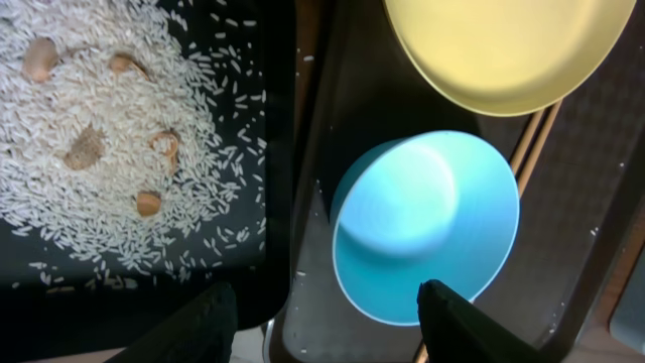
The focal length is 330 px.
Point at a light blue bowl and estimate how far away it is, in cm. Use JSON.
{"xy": [426, 202], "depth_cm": 23.3}
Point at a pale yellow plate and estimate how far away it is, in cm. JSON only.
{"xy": [505, 53], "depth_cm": 21.9}
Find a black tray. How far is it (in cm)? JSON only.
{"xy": [58, 324], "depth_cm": 17.1}
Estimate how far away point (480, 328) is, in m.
0.065
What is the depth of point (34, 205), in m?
0.170
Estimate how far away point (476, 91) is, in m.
0.219
